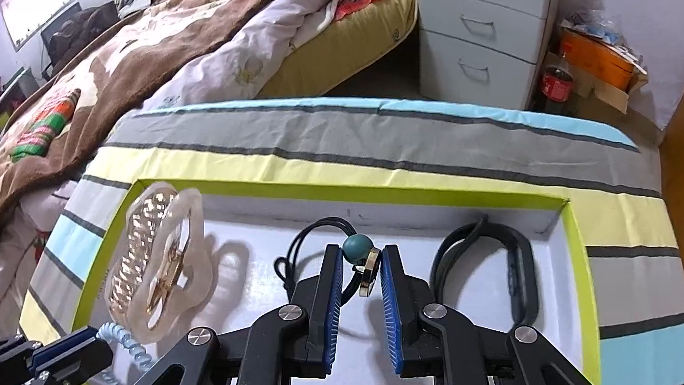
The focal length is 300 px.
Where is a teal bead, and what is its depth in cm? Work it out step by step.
Position in the image: (356, 247)
Opposite edges: (348, 261), (364, 235)
Apparent span = √((364 - 348)² + (261 - 235)²) = 31 px
Real span ≈ 1.3 cm
Depth = focal length × real span / apparent span = 300 × 1.3 / 31 = 12.6 cm
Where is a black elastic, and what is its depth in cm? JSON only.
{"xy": [523, 284], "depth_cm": 11.9}
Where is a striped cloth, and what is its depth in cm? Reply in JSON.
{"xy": [324, 149], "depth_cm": 21.2}
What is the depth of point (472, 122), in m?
0.21
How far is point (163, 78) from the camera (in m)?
0.45
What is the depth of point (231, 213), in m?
0.18
